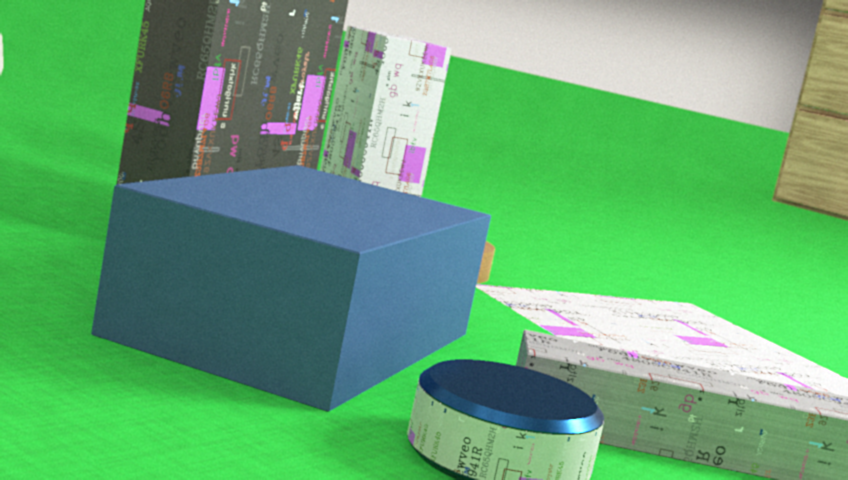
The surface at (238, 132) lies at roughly 84cm from the camera.
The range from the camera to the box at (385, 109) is 98cm.
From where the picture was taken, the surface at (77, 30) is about 266cm away.
